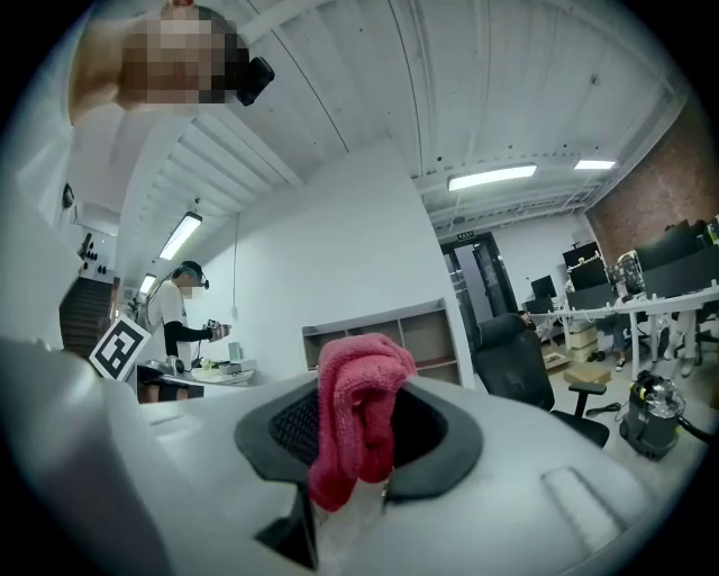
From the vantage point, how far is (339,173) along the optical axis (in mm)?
1410

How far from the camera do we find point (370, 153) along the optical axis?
1353 millimetres

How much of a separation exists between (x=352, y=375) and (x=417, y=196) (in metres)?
1.337

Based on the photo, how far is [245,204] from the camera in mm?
1764

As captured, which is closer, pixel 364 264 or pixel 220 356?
pixel 364 264

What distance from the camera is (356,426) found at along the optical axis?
0.071 meters

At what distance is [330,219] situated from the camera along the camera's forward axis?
4.352 feet

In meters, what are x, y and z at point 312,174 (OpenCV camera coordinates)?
(-0.485, -1.151, 1.526)

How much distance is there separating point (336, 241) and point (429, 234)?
0.676 metres

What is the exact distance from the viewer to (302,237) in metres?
1.388

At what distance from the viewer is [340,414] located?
7.1 cm

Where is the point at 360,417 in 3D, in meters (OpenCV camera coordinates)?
(0.000, 0.066, 0.074)

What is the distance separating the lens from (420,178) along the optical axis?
1.944 metres

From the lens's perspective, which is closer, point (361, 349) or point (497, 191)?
point (361, 349)

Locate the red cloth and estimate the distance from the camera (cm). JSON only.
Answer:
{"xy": [356, 422], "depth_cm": 7.2}

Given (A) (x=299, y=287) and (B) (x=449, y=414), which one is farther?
(A) (x=299, y=287)

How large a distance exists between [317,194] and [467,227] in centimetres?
323.8

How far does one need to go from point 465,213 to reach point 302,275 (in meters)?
2.956
